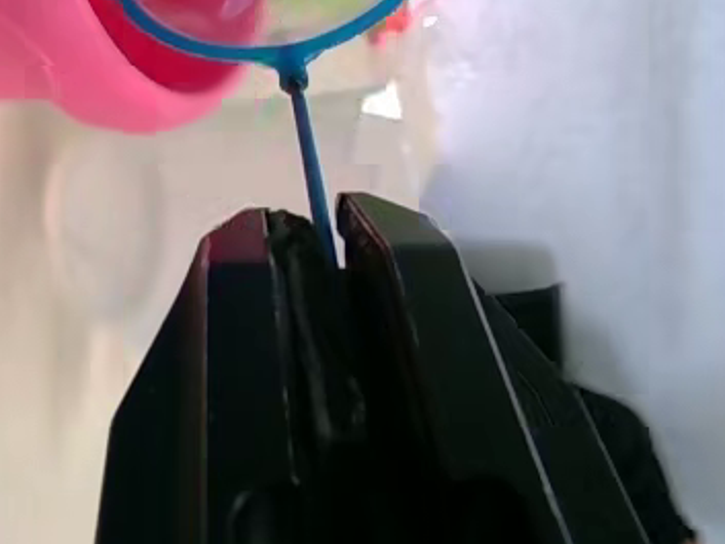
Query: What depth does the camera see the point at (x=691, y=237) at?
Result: 858 mm
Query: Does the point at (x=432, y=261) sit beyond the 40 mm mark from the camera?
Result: Yep
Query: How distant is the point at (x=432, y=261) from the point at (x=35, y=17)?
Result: 106 mm
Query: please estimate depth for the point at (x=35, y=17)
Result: 141 mm
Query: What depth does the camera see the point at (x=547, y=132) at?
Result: 818 mm
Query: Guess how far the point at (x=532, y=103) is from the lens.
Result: 805 mm
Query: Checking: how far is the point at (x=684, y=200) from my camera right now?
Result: 842 mm
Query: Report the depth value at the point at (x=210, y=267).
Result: 74 mm
